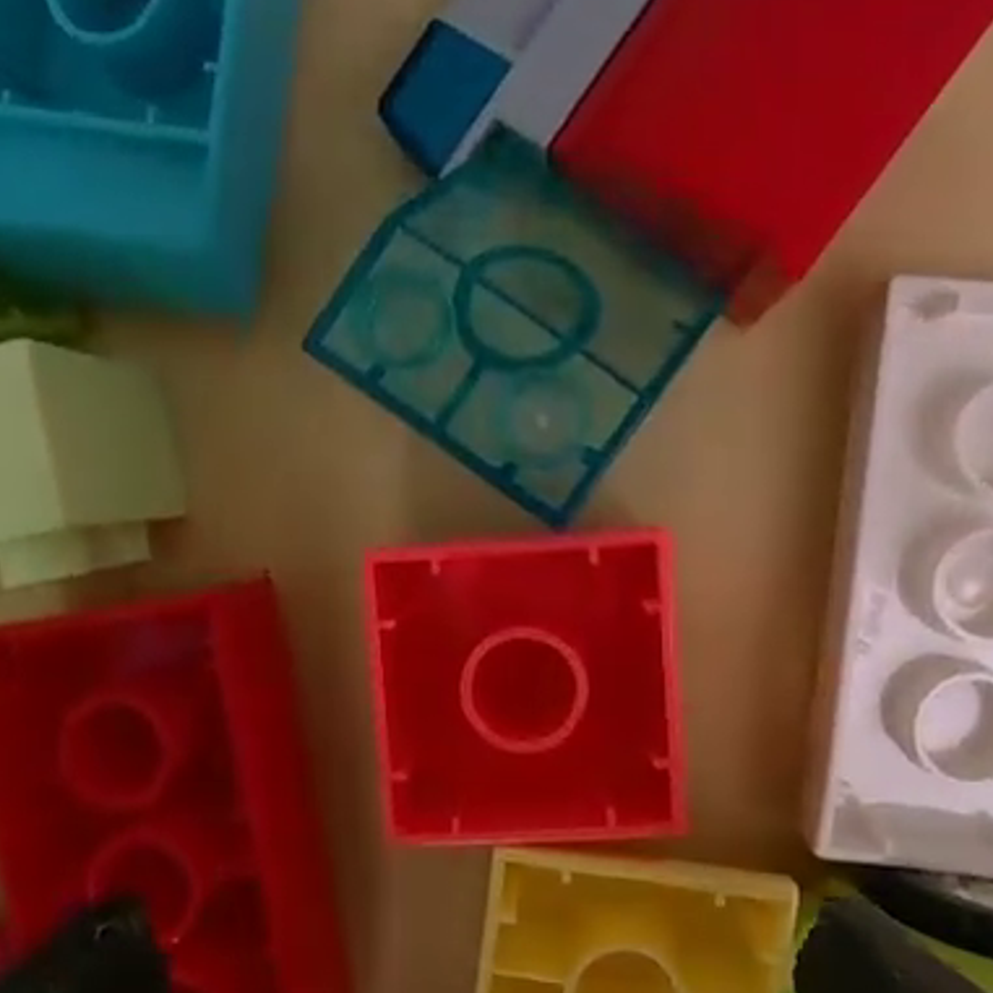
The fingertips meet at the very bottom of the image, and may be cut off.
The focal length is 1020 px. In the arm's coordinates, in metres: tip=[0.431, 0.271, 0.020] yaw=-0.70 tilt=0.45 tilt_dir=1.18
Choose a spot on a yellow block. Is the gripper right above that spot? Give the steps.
Yellow block: pixel (632, 978)
Going straight down, the gripper lands at: (499, 889)
Offset right in the picture ≈ 0.015 m
Offset up in the picture ≈ -0.010 m
Picture right, in the arm's axes = (cos(yaw), sin(yaw)) = (cos(-0.70), sin(-0.70)) = (0.765, -0.644)
Picture up, in the arm's axes = (-sin(yaw), cos(yaw)) = (0.644, 0.765)
Move = offset right × picture right + offset up × picture up = 0.015 × (0.765, -0.644) + (-0.010) × (0.644, 0.765) = (0.005, -0.017) m
New position = tip + move = (0.431, 0.271) + (0.005, -0.017) = (0.436, 0.254) m
Distance to move = √(0.005² + (-0.017)²) = 0.018 m
Lined up (within 0.02 m)? 0.018 < 0.02, so yes
